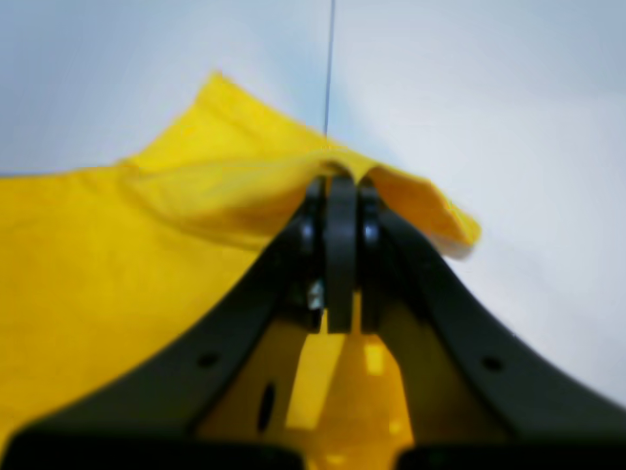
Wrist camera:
1. Out of pixel (615, 367) and pixel (39, 255), which one is the farther away?
My answer is pixel (39, 255).
2. Would you say pixel (212, 37) lies more than 20 in from where the camera is? (yes/no)
No
3. which of pixel (599, 189) and pixel (271, 74) does the camera see from farther away
The farther one is pixel (271, 74).
